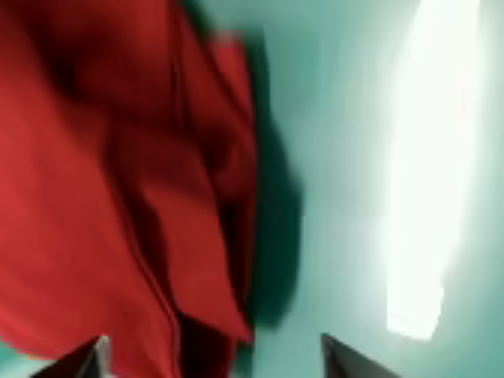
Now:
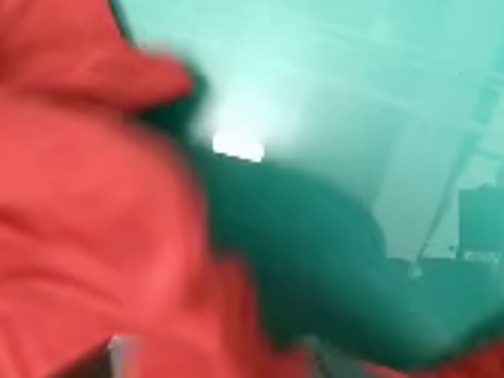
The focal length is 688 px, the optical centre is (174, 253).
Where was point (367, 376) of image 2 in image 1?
on the gripper
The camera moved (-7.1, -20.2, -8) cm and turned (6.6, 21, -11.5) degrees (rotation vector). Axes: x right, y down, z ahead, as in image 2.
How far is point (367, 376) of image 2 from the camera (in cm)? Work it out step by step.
Match in image 1: it moves with the camera, so can't triangulate
Depth ~ 14.5 cm
